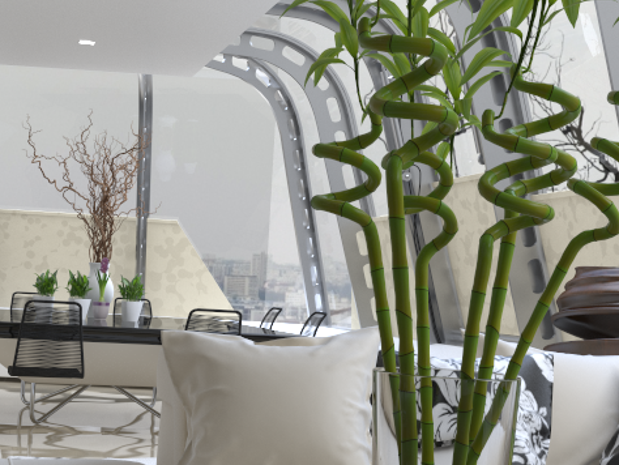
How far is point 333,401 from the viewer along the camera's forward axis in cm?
293

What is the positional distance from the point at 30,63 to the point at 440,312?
4.25 m

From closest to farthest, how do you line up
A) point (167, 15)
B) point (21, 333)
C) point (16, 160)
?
point (21, 333)
point (167, 15)
point (16, 160)

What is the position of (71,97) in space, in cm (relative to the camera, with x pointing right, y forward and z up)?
(-235, 1148, 133)

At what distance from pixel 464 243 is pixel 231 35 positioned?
2.28 metres

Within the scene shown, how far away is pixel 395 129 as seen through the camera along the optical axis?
850 cm

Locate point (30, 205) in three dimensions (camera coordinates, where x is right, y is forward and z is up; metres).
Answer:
(-2.83, 11.76, 0.27)

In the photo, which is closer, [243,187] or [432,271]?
[432,271]

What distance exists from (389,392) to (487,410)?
13cm

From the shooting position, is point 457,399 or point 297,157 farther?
point 297,157

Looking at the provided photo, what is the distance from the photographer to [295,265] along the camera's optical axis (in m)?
12.0

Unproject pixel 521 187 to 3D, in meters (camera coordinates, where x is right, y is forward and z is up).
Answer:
(0.31, 1.69, 0.06)

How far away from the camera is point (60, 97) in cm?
1149

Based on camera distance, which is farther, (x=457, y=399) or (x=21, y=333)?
(x=21, y=333)

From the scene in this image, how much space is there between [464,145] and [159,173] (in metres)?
4.44

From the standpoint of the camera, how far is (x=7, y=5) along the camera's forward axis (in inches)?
317

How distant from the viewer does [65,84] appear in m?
11.4

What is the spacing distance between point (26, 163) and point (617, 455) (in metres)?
9.41

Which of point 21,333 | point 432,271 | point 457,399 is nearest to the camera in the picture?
point 457,399

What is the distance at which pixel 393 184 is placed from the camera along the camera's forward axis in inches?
59.6

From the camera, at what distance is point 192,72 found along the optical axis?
10.1m

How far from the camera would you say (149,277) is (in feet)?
39.0

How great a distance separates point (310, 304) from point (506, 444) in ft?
33.9
